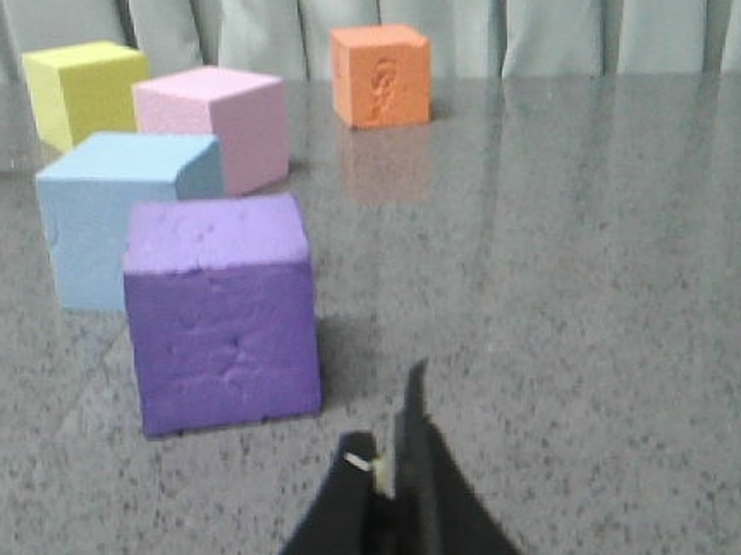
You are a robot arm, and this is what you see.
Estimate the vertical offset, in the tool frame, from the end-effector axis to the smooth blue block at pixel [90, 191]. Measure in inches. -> 1 inch down.
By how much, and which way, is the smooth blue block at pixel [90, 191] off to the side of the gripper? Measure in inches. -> 5 inches left.
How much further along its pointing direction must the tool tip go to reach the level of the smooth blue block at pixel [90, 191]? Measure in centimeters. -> 23 centimeters.
